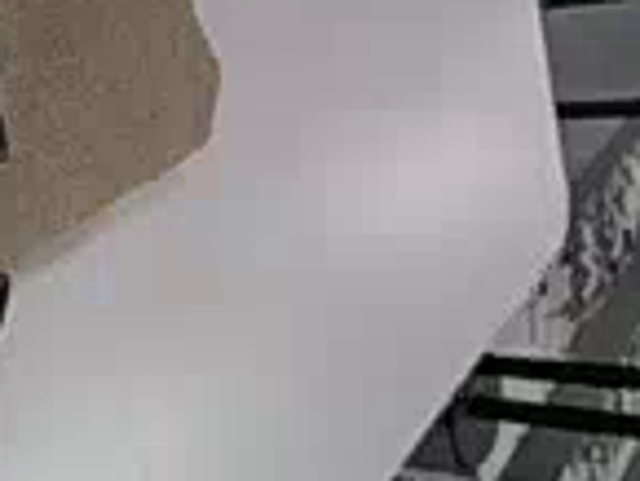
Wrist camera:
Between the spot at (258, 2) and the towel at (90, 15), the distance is 13.3 cm.
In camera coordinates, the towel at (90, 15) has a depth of 34.2 cm.
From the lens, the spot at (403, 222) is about 58.0 cm away.
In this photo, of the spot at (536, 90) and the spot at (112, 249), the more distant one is the spot at (536, 90).
